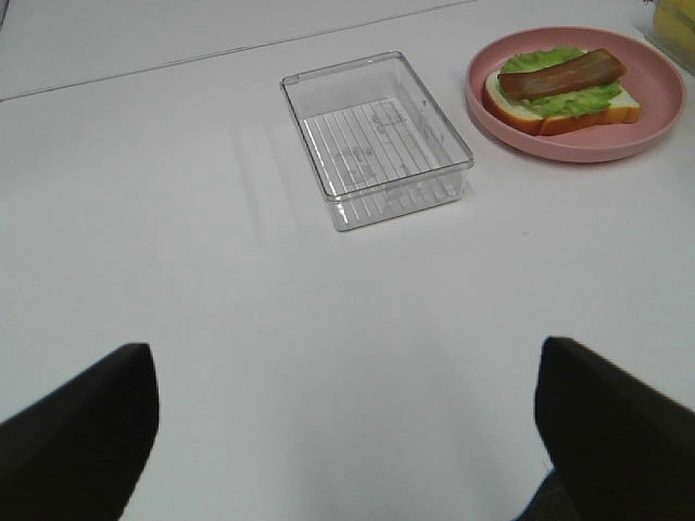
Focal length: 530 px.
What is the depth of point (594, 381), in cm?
9.7
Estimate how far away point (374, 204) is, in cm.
45.8
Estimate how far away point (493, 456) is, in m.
0.341
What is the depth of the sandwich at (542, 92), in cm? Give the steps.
True size ~ 13.3 cm
Endpoints: (484, 102), (618, 81)
Size in the image = sqrt((618 - 484)**2 + (102 - 81)**2) = 136 px
Depth = focal length * true size / size in the image = 530 * 13.3 / 136 = 51.8 cm
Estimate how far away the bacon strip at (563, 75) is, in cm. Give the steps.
True size ~ 12.2 cm
Endpoints: (504, 90), (619, 62)
Size in the image = sqrt((619 - 504)**2 + (90 - 62)**2) = 118 px
Depth = focal length * true size / size in the image = 530 * 12.2 / 118 = 54.8 cm
